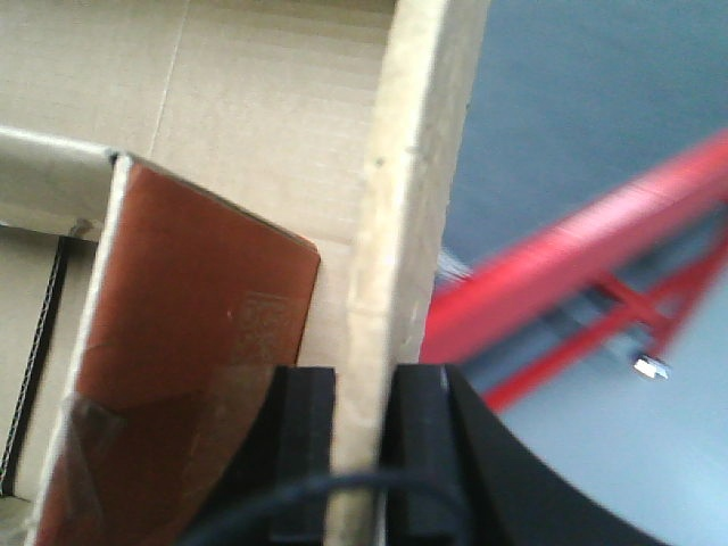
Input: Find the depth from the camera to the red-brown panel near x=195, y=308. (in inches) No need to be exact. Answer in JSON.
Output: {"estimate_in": 5}
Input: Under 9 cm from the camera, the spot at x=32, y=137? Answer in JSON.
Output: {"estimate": false}
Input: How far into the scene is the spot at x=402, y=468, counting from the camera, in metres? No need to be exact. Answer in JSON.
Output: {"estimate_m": 0.08}
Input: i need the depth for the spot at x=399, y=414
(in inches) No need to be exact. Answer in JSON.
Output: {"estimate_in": 4}
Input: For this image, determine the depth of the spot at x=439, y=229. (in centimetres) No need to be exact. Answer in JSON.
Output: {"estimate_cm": 17}
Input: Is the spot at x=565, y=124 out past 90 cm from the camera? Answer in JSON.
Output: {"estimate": false}
